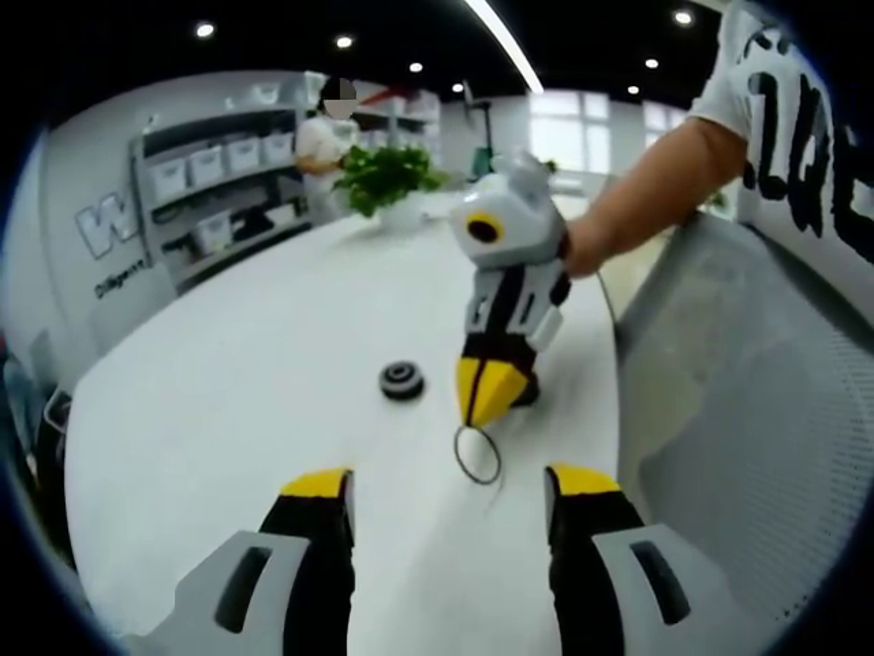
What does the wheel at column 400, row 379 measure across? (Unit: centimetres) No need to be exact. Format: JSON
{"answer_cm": 4}

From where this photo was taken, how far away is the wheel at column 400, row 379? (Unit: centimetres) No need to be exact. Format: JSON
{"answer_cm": 26}

